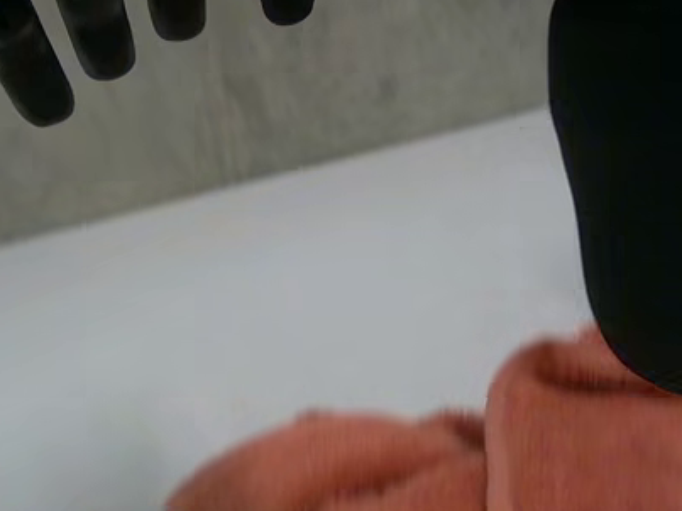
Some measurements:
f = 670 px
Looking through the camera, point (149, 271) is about 57.5 centimetres away.
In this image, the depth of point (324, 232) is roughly 62.1 centimetres.
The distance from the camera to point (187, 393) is 41.4 centimetres.
